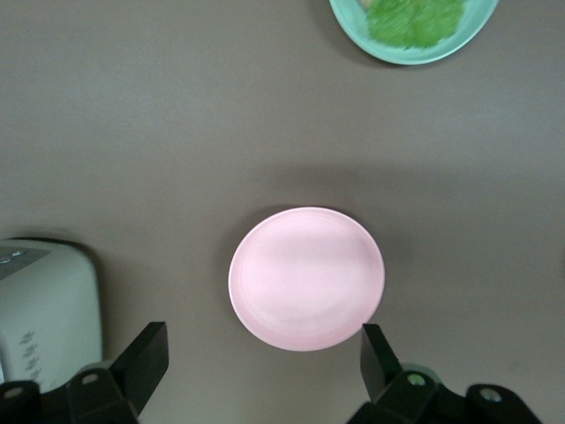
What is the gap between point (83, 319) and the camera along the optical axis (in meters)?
0.403

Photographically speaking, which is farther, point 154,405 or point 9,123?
point 154,405

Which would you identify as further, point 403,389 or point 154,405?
point 154,405

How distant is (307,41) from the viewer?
39.4cm

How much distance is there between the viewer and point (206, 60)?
392 mm

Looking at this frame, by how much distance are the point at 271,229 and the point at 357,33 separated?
0.249m

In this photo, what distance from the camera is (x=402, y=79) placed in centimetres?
41.1

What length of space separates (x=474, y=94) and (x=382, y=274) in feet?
0.827

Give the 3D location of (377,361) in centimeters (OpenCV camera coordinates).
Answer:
(3.3, 5.2, 12.0)

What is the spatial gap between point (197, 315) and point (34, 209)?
0.242 meters

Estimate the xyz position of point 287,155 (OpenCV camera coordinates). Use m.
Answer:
(0.003, -0.075, 0.423)

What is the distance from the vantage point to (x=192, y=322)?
468 mm

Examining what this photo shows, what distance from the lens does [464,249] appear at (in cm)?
46.9

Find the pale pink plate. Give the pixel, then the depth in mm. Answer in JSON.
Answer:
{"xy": [306, 278], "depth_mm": 458}

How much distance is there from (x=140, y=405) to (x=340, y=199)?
0.352 m

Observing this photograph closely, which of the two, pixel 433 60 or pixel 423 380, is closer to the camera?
pixel 423 380

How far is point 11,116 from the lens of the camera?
392mm

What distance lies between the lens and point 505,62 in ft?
1.357
